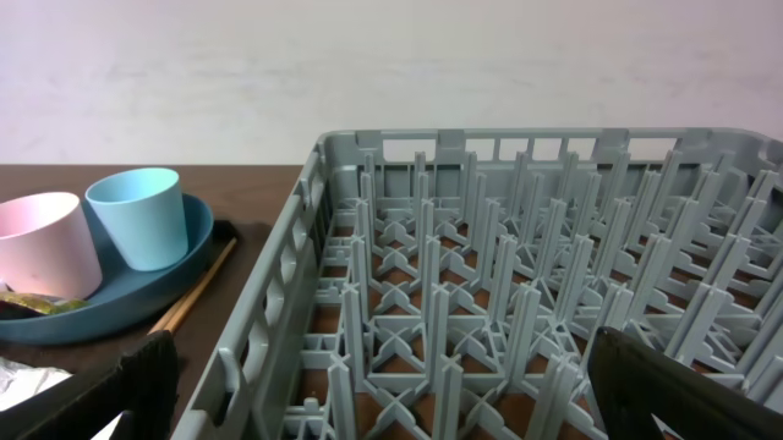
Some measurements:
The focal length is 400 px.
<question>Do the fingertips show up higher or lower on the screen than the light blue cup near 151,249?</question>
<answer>lower</answer>
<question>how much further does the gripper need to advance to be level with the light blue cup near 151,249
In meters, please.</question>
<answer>0.247 m</answer>
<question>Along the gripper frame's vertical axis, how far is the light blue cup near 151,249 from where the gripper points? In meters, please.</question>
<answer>down 0.107 m</answer>
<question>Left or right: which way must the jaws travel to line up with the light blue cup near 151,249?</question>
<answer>left</answer>
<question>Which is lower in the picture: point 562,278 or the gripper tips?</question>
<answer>the gripper tips</answer>
